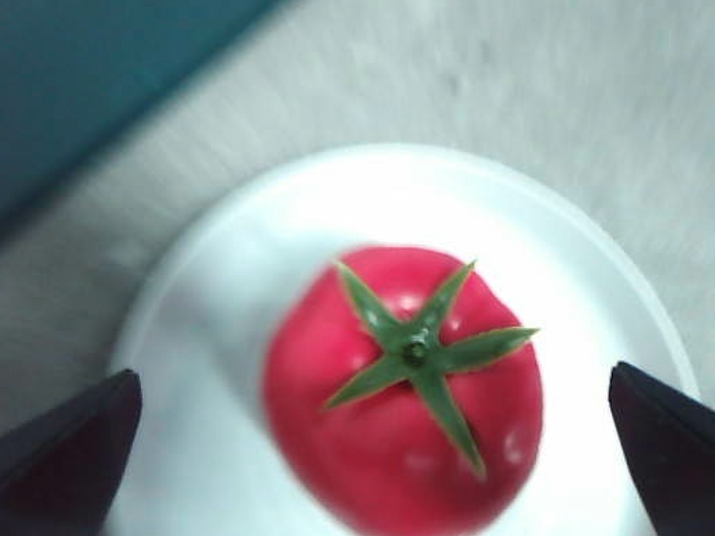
the red tomato vs the plate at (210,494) gripper proximity = the red tomato
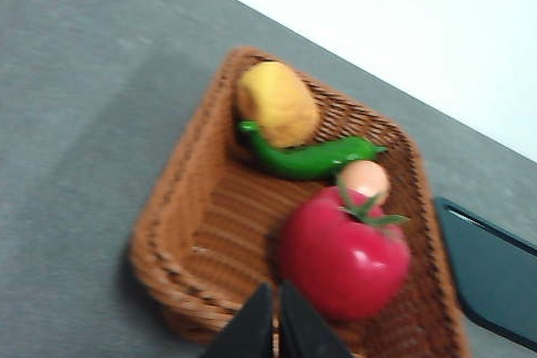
the green pepper vs the wicker basket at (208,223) gripper proximity = the wicker basket
